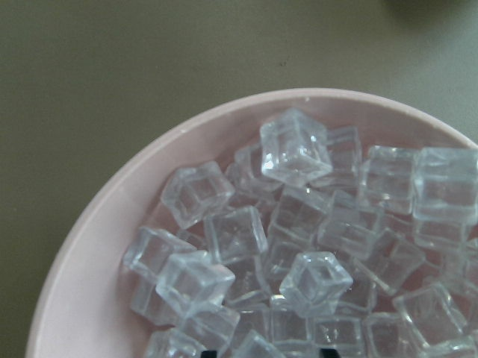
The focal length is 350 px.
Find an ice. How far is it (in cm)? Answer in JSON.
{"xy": [298, 149], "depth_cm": 13.3}
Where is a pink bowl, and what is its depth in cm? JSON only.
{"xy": [98, 246], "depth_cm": 13.1}
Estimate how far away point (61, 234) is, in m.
0.209
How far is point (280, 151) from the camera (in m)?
0.137
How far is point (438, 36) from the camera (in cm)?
25.0
